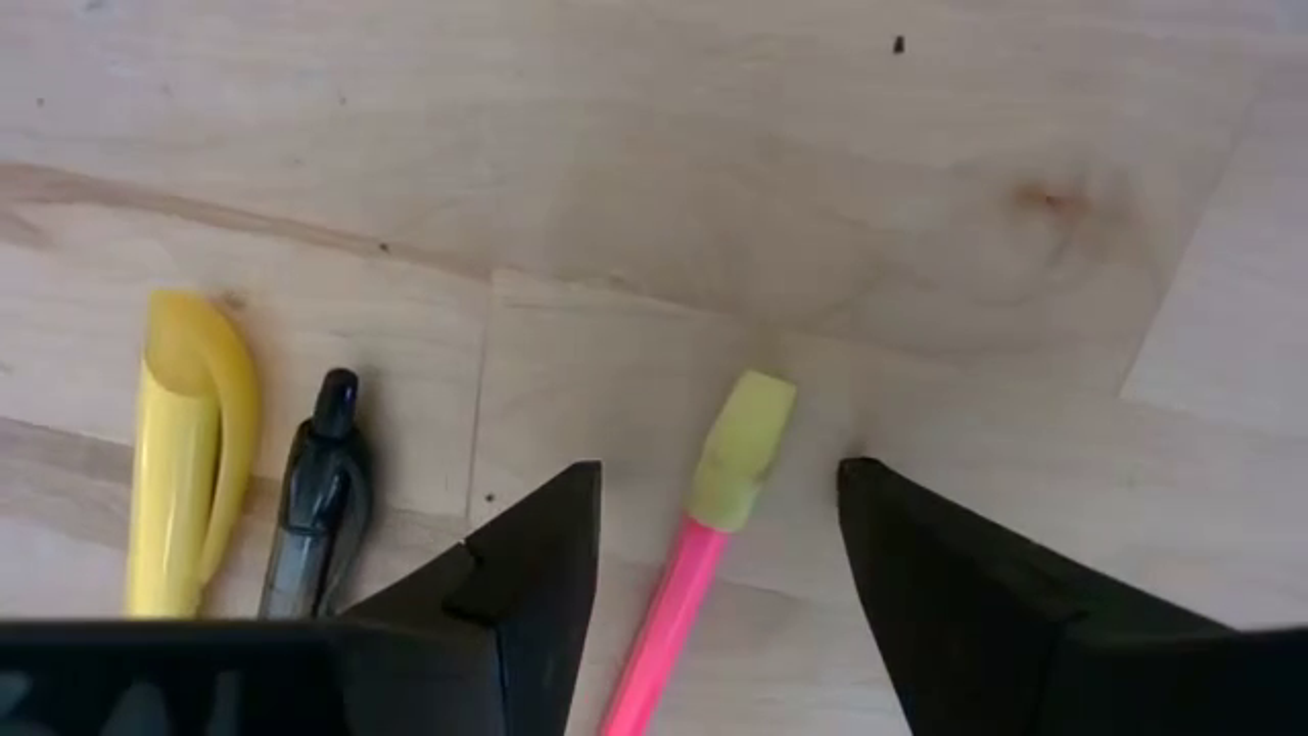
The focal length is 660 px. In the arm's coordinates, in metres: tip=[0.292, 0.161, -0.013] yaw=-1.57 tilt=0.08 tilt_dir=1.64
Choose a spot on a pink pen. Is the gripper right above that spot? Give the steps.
Pink pen: pixel (746, 430)
Where the gripper would land: (721, 483)
Error right in the picture ≈ 0.003 m
Error up in the picture ≈ 0.015 m
Picture right, in the arm's axes = (cos(yaw), sin(yaw)) = (cos(-1.57), sin(-1.57)) = (0.001, -1.000)
Picture up, in the arm's axes = (-sin(yaw), cos(yaw)) = (1.000, 0.001)
Move = error right × picture right + error up × picture up = 0.003 × (0.001, -1.000) + 0.015 × (1.000, 0.001) = (0.015, -0.003) m
New position = tip + move = (0.292, 0.161) + (0.015, -0.003) = (0.307, 0.158) m
Length of the move = √(0.015² + (-0.003)²) = 0.015 m
Lined up (within 0.02 m)? 0.015 < 0.02, so yes
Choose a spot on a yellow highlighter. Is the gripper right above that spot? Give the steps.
Yellow highlighter: pixel (197, 401)
Where the gripper would land: (721, 483)
Error right in the picture ≈ -0.080 m
Error up in the picture ≈ 0.016 m
Picture right, in the arm's axes = (cos(yaw), sin(yaw)) = (cos(-1.57), sin(-1.57)) = (0.001, -1.000)
Picture up, in the arm's axes = (-sin(yaw), cos(yaw)) = (1.000, 0.001)
Move = error right × picture right + error up × picture up = -0.080 × (0.001, -1.000) + 0.016 × (1.000, 0.001) = (0.016, 0.080) m
New position = tip + move = (0.292, 0.161) + (0.016, 0.080) = (0.308, 0.241) m
Length of the move = √(0.016² + 0.080²) = 0.082 m
Lined up (within 0.02 m)? 0.082 ≥ 0.02, so no
